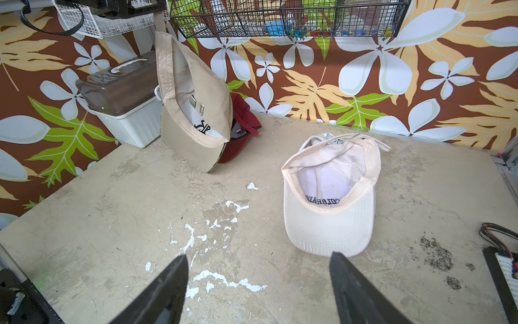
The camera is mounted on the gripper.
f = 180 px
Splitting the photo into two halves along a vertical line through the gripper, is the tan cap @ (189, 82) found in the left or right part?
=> left
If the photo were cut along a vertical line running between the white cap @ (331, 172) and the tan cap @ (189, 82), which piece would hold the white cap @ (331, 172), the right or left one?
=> right
